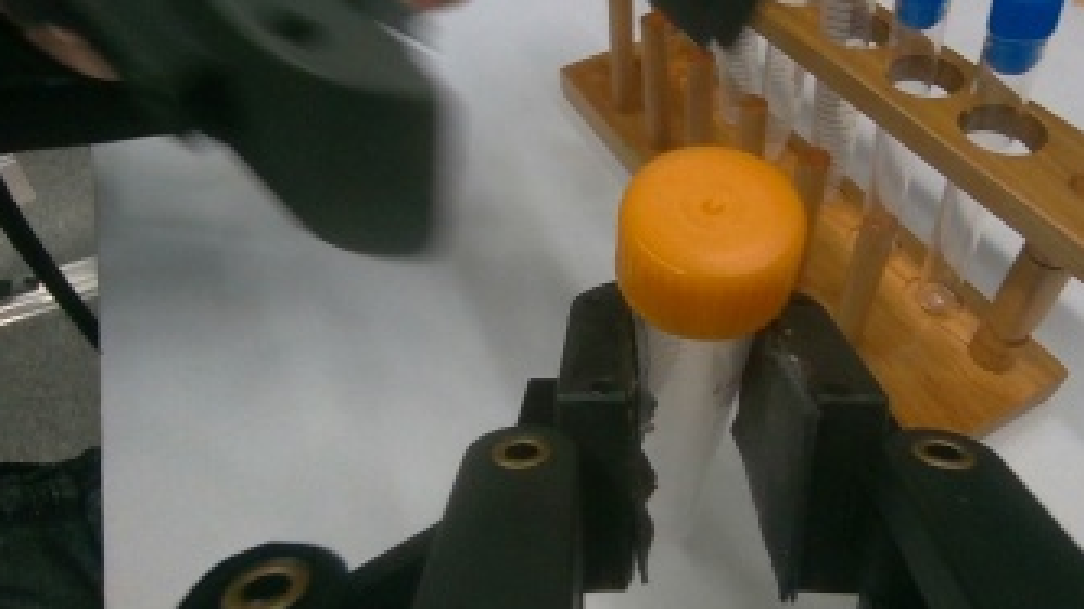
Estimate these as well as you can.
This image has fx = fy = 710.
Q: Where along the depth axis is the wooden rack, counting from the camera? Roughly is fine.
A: Its depth is about 9 inches.
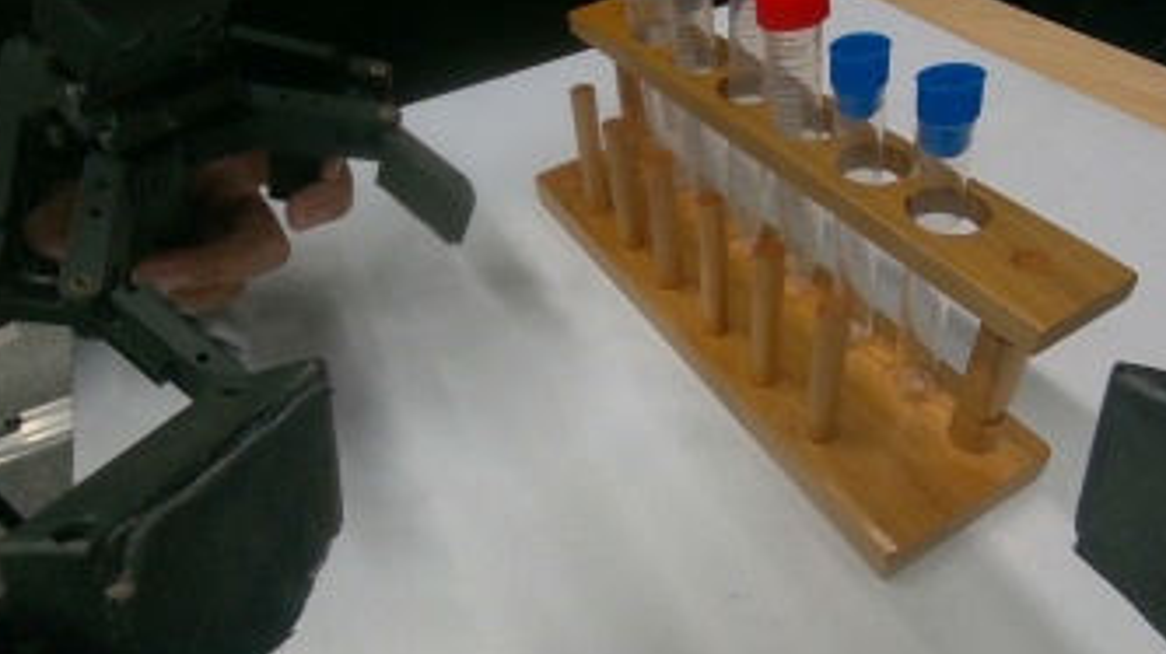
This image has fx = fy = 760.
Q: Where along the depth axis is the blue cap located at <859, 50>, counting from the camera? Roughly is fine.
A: Its depth is about 8 inches.
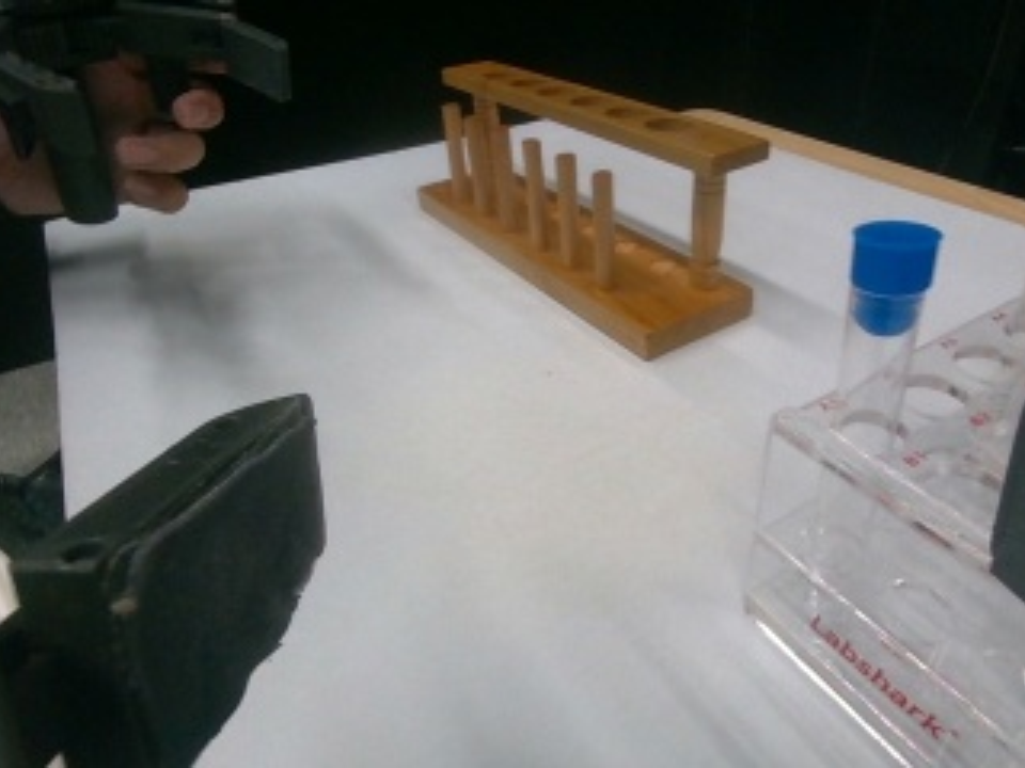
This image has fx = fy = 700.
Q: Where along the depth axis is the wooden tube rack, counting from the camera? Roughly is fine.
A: Its depth is about 13 inches.
